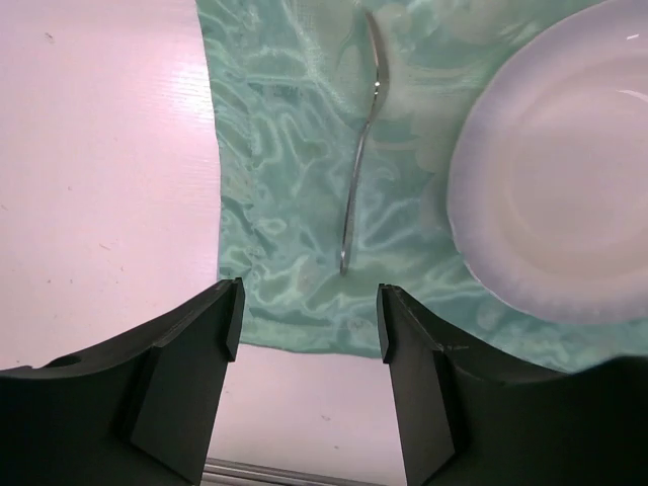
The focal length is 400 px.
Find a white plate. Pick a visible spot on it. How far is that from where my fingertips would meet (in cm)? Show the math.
Where the fingertips would meet: pixel (307, 291), depth ~ 14.9 cm
White plate: pixel (548, 191), depth ~ 28.2 cm
Forward = object depth - fingertip depth = 28.2 - 14.9 = 13.3 cm
Right of the fingertips ~ 16.6 cm
Down from the fingertips ~ -5.6 cm
Straight-line distance = sqrt(forward**2 + right**2 + down**2) = sqrt(13.3**2 + 16.6**2 + (-5.6)**2) = 22.0 cm
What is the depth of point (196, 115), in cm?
30.1
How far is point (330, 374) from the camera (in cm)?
37.8
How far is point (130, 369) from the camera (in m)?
0.071
